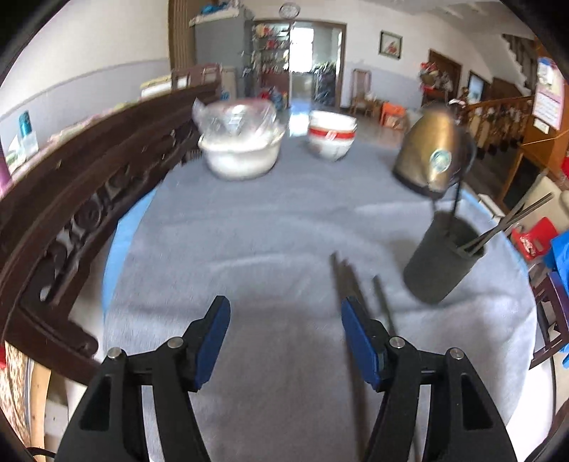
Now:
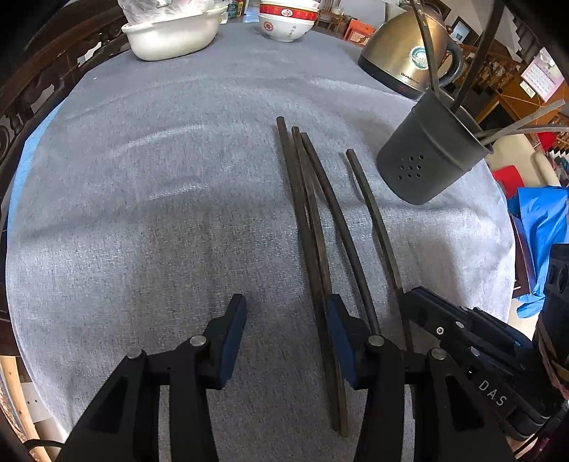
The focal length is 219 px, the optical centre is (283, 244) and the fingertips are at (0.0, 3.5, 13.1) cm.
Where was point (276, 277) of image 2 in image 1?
[327, 364]
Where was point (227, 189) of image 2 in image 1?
[300, 305]
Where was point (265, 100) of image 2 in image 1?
[322, 235]
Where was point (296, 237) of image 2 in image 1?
[343, 337]
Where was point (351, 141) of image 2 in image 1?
[384, 263]
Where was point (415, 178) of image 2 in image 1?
[431, 284]
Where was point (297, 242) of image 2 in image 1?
[343, 340]
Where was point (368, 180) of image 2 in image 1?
[395, 292]
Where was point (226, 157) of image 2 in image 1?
[298, 282]
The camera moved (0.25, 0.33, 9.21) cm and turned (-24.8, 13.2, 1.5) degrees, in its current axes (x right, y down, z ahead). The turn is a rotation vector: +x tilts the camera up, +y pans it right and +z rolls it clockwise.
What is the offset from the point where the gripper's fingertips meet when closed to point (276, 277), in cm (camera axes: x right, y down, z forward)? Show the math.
In image 1: (327, 364)
Lens distortion: too large to triangulate
Depth ≈ 13.3 cm
Right of the camera = (x - centre x) * depth / focal length = (276 - 283) * 13.3 / 219 = -0.4 cm
Down from the camera = (y - centre y) * depth / focal length = (277 - 244) * 13.3 / 219 = 2.0 cm
From the fingertips = (right, down, depth) - fingertips = (-0.4, 2.0, 13.3) - (0.0, 3.5, 13.1) = (-0.4, -1.5, 0.2) cm
Between the fingers? maybe
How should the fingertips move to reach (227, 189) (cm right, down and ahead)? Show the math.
In image 1: (300, 305)
Lens distortion: too large to triangulate
Depth ≈ 14.7 cm
Right of the camera ≈ -4.0 cm
Down from the camera ≈ -3.8 cm
From the fingertips = (right, down, depth) - fingertips = (-4.0, -3.8, 14.7) - (0.0, 3.5, 13.1) = (-4.0, -7.3, 1.6) cm
Between the fingers? no
